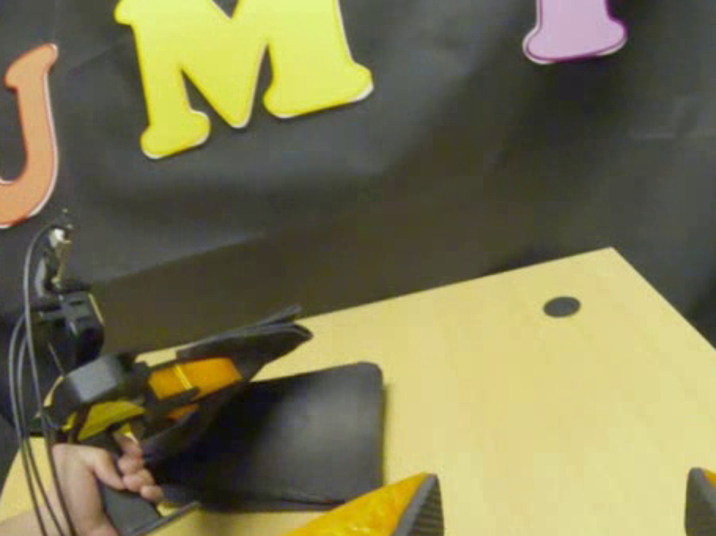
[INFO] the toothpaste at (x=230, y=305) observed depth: no toothpaste in this image
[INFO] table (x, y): (x=527, y=484)
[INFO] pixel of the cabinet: not visible
